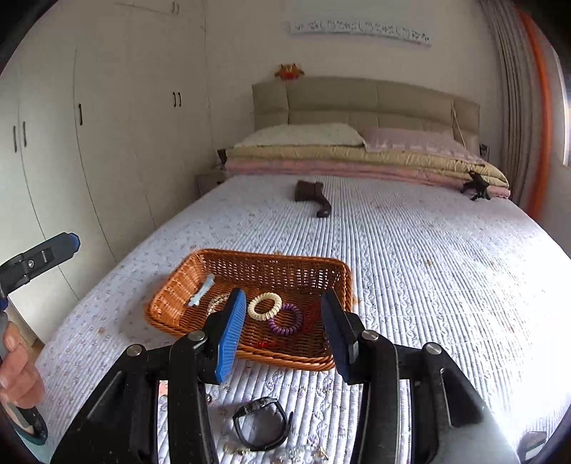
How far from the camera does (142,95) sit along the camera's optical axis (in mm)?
991

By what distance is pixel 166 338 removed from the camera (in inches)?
11.56

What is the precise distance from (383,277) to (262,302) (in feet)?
0.78

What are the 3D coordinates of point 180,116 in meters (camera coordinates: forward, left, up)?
(1.416, 0.832, 0.966)

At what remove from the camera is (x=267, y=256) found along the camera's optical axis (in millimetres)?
373

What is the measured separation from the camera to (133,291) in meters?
0.39

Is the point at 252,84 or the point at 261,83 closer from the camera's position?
the point at 261,83

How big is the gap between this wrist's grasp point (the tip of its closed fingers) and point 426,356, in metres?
0.09

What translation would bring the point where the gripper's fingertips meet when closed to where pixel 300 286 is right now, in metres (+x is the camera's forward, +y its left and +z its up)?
(0.236, -0.025, -0.047)

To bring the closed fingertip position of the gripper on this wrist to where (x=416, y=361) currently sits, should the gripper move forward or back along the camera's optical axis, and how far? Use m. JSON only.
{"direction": "back", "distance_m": 0.068}

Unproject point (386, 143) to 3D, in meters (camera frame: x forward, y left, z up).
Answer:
(0.976, -0.526, 0.486)

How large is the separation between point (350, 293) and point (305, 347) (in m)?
0.10

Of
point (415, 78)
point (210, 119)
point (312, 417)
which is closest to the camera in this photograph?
point (312, 417)

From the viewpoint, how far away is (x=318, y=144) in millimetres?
1053

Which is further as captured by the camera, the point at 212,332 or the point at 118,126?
the point at 118,126

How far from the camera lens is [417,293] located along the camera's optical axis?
0.35 m

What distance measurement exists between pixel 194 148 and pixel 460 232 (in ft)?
6.24

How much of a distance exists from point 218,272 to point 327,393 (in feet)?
0.94

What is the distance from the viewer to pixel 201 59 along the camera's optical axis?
1.41 metres

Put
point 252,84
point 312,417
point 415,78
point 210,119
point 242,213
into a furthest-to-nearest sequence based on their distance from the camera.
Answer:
1. point 210,119
2. point 252,84
3. point 415,78
4. point 242,213
5. point 312,417

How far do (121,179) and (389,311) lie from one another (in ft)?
4.70

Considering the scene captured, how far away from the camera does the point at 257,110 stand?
60.53 inches

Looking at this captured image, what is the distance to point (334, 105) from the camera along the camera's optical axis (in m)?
1.36

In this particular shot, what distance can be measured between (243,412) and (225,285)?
24.7cm

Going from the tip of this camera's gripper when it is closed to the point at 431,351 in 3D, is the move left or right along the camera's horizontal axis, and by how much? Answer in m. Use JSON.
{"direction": "right", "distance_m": 0.054}

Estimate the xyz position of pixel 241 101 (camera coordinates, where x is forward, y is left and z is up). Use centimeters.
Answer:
(164.5, 38.1, 120.0)
